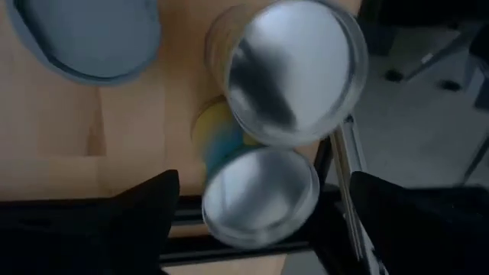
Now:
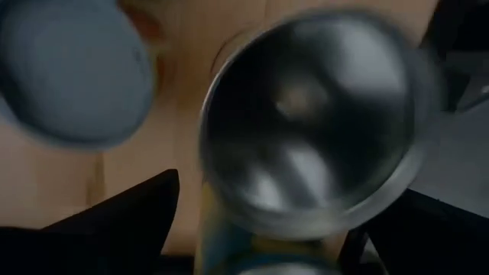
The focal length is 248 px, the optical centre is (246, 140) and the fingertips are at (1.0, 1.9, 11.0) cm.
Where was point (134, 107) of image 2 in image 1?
[144, 49]
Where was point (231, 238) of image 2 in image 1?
[228, 144]
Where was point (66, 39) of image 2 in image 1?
out of view
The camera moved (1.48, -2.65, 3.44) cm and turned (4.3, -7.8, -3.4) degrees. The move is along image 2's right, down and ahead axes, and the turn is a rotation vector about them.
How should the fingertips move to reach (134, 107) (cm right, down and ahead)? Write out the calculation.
In image 1: (144, 49)
Lens distortion: small
Without the rotation = (144, 49) rotated by (-4.3, 7.8, 3.4) degrees = (188, 68)
Shift in x = 188 − 134 = 54 px
Pixels from centre = 188 − 246 = -58 px
Depth = (focal length × move right − pixels from centre × move ahead) / shift = (248 × 1.48 − (-58) × 3.44) / 54 = (367.04 − (-199.52)) / 54 = 566.56 / 54 = 10.5 cm
Right of the camera = (x − centre x) × depth / focal length = (134 − 246) × 10.5 / 248 = -4.7 cm
Down from the camera = (y − centre y) × depth / focal length = (107 − 140) × 10.5 / 248 = -1.4 cm
From the fingertips = (right, down, depth) − fingertips = (-4.7, -1.4, 10.5) − (1.0, 1.9, 11.0) = (-5.7, -3.3, -0.5) cm
Is that point where the fingertips would close? no
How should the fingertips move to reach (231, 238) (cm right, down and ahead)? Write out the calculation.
In image 1: (228, 144)
Lens distortion: small
Without the rotation = (228, 144) rotated by (-4.3, 7.8, 3.4) degrees = (261, 163)
Shift in y = 163 − 238 = -75 px
Pixels from centre = 163 − 140 = 23 px
Depth = (focal length × move down − pixels from centre × move ahead) / shift = (248 × (-2.65) − 23 × 3.44) / (-75) = (-657.2 − 79.12) / (-75) = -736.32 / (-75) = 9.8 cm
Right of the camera = (x − centre x) × depth / focal length = (231 − 246) × 9.8 / 248 = -0.6 cm
Down from the camera = (y − centre y) × depth / focal length = (238 − 140) × 9.8 / 248 = 3.9 cm
From the fingertips = (right, down, depth) − fingertips = (-0.6, 3.9, 9.8) − (1.0, 1.9, 11.0) = (-1.6, 2.0, -1.2) cm
Is that point where the fingertips would close? maybe
